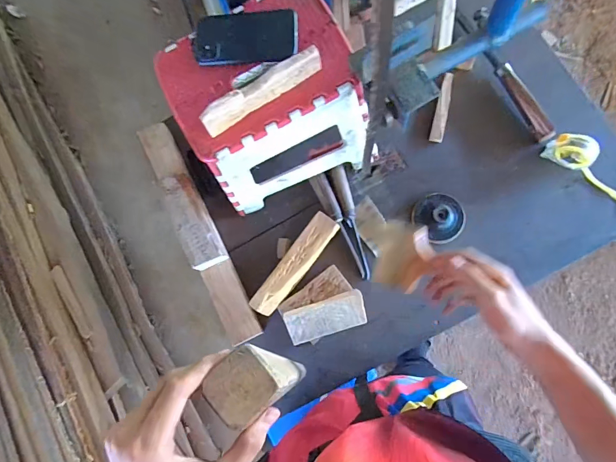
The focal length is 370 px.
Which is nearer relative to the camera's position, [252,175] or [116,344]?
[252,175]

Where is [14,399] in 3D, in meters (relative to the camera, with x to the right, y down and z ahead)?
(-0.861, 0.499, 1.035)

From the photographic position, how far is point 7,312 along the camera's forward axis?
1.129 meters

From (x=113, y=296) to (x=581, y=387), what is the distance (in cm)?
139.2

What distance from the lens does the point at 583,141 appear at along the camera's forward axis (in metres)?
0.620

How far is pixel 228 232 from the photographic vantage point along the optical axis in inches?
29.37

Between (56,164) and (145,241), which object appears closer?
(56,164)

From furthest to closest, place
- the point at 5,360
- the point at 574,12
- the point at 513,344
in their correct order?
the point at 574,12
the point at 5,360
the point at 513,344

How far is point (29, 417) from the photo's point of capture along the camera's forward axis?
1.039 metres

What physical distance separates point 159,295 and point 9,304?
55.7 cm

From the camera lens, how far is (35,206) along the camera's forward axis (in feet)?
4.337

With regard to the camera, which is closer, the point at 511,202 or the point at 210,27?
the point at 210,27

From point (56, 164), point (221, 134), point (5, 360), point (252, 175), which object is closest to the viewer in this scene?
point (221, 134)

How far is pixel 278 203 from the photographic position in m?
0.719

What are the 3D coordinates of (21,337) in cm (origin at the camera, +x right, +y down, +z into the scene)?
(-88.9, 33.6, 111.0)

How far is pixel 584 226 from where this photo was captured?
65.1 centimetres

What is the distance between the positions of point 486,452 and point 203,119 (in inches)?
20.50

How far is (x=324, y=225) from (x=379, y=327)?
0.668 ft

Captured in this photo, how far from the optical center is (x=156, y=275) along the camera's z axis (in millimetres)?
1672

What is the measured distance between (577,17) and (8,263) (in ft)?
7.564

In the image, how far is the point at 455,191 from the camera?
709 mm

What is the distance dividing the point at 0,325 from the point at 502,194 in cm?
140.9

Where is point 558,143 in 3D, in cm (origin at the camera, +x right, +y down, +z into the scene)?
(43.1, -14.6, 65.2)
